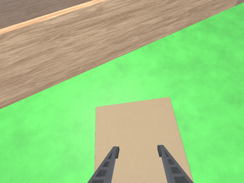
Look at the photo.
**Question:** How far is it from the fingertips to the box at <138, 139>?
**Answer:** 62 millimeters

